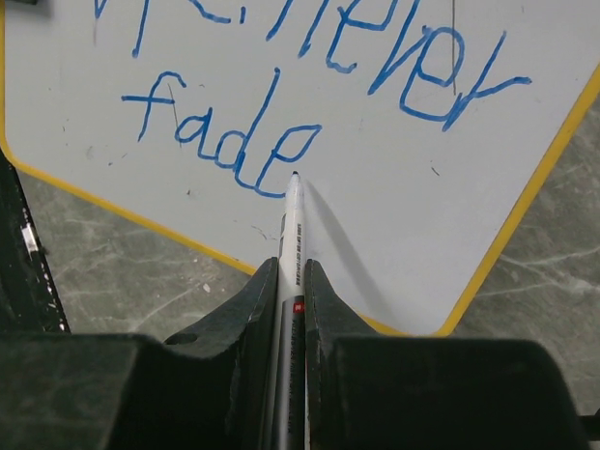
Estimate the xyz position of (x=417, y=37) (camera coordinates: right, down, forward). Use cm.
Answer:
(4.9, -7.8, 15.5)

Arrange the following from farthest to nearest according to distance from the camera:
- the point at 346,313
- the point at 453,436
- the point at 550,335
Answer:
1. the point at 550,335
2. the point at 346,313
3. the point at 453,436

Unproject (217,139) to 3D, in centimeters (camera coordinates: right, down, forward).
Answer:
(-4.2, -4.4, 19.4)

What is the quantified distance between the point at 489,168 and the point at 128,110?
7.18 inches

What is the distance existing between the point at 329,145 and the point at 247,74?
51 mm

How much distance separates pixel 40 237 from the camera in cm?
37.4

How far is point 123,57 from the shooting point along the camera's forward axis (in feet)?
0.636

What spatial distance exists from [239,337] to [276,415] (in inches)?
1.36

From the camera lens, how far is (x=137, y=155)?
0.210 m

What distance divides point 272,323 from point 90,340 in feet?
0.293

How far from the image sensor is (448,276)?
0.599 feet

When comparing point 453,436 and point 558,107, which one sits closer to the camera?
point 453,436

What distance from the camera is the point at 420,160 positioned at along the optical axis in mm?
169

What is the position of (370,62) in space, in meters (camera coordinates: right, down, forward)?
(0.030, -0.070, 0.162)

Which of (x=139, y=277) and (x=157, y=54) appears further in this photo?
(x=139, y=277)

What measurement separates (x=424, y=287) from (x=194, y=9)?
0.173 metres

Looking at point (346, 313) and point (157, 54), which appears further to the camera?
point (157, 54)

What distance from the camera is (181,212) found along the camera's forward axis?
0.706ft

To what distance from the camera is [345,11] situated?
0.159 m

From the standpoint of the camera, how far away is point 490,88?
15.4cm

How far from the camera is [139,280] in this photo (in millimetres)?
358

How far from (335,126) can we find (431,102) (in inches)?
1.68

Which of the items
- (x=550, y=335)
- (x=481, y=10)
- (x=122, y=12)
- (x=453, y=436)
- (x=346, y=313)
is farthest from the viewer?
(x=550, y=335)
